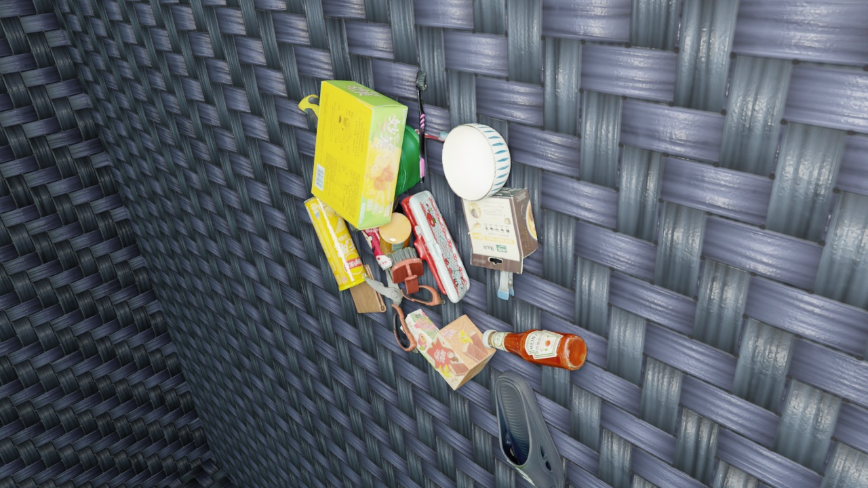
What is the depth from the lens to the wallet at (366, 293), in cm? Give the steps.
Opposite edges: (364, 265), (384, 312)
Physical span across the line of sight ≈ 11.8 cm
Apparent span = √((384 - 364)² + (312 - 265)²) = 51 px
Focal length ≈ 620 px
Depth = focal length · physical span / apparent span = 620 · 11.8 / 51 = 143.5 cm
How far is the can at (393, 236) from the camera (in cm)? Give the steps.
Opposite edges: (394, 212), (394, 251)
Physical span across the line of sight ≈ 7.4 cm
Apparent span = 251 - 212 = 39 px
Depth = focal length · physical span / apparent span = 620 · 7.4 / 39 = 117.6 cm
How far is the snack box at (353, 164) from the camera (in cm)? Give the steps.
Opposite edges: (365, 87), (346, 221)
Physical span across the line of sight ≈ 22.6 cm
Apparent span = √((365 - 346)² + (221 - 87)²) = 135 px
Depth = focal length · physical span / apparent span = 620 · 22.6 / 135 = 103.8 cm
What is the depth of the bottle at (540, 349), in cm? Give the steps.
Opposite edges: (482, 335), (587, 355)
Physical span across the line of sight ≈ 18.0 cm
Apparent span = √((587 - 482)² + (355 - 335)²) = 107 px
Depth = focal length · physical span / apparent span = 620 · 18.0 / 107 = 104.3 cm
